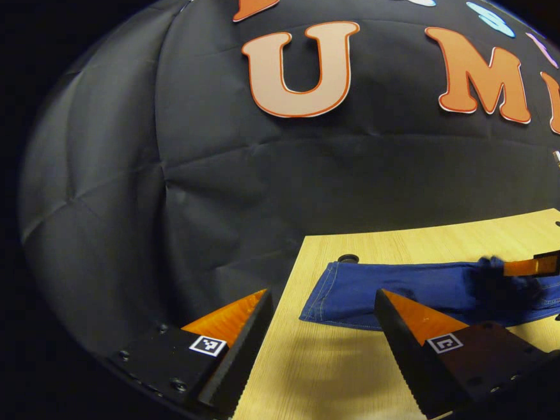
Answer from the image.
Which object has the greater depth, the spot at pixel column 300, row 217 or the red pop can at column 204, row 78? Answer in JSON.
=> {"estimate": null}
Depth reading at the spot at pixel column 374, row 247 in mm? Answer in JSON.
=> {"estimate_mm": 526}
Any tabletop in view? Answer in JSON.
=> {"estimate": true}
Say the depth of the spot at pixel column 223, row 93. (in mm) Answer in JSON.
=> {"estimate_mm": 476}
